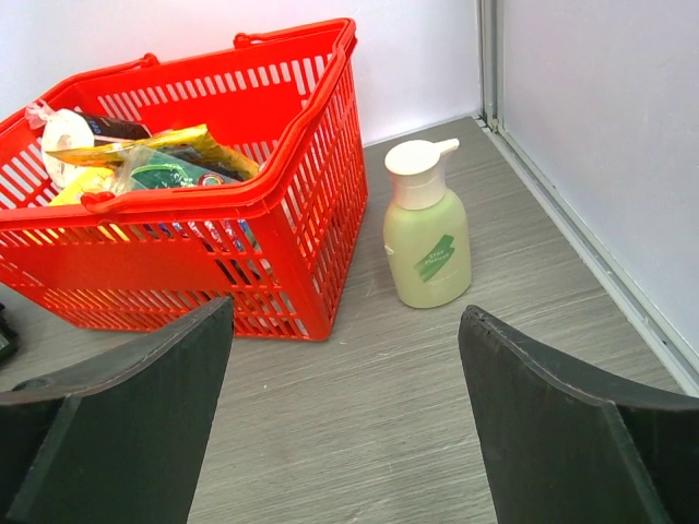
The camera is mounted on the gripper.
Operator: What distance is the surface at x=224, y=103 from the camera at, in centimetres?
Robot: 57.6 centimetres.
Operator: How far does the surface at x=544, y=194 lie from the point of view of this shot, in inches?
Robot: 21.8 inches.
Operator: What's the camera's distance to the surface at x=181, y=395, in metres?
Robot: 0.107 metres.
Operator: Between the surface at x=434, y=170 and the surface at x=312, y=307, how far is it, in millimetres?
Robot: 172 millimetres.
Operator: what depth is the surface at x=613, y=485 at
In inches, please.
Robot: 2.5 inches.
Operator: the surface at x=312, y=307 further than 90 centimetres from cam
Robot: No.
